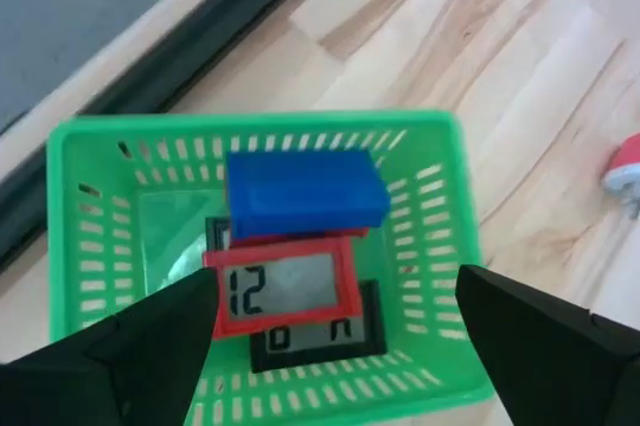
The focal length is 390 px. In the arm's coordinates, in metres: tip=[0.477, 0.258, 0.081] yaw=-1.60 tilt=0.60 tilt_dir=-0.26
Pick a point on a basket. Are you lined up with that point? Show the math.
Basket: pixel (135, 166)
Going straight down, the gripper lands at: (314, 290)
Gap right in the image ≈ -0.076 m
Gap up in the image ≈ 0.051 m
Image right, in the arm's axes = (cos(yaw), sin(yaw)) = (cos(-1.60), sin(-1.60)) = (-0.029, -1.000)
Image up, in the arm's axes = (-sin(yaw), cos(yaw)) = (1.000, -0.029)
Move = gap right · image right + gap up · image up = -0.076 · (-0.029, -1.000) + 0.051 · (1.000, -0.029) = (0.053, 0.075) m
Goal = tip + move = (0.477, 0.258) + (0.053, 0.075) = (0.530, 0.333) m
Distance to move = √(0.053² + 0.075²) = 0.092 m
Lined up (within 0.02 m)? 0.092 ≥ 0.02, so no
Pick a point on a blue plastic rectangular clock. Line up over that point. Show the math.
Blue plastic rectangular clock: pixel (299, 191)
Going straight down, the gripper lands at: (314, 290)
Gap right in the image ≈ -0.009 m
Gap up in the image ≈ 0.038 m
Image right, in the arm's axes = (cos(yaw), sin(yaw)) = (cos(-1.60), sin(-1.60)) = (-0.029, -1.000)
Image up, in the arm's axes = (-sin(yaw), cos(yaw)) = (1.000, -0.029)
Move = gap right · image right + gap up · image up = -0.009 · (-0.029, -1.000) + 0.038 · (1.000, -0.029) = (0.038, 0.008) m
Goal = tip + move = (0.477, 0.258) + (0.038, 0.008) = (0.515, 0.266) m
Distance to move = √(0.038² + 0.008²) = 0.039 m
Lined up before moving (within 0.02 m)? 0.039 ≥ 0.02, so no
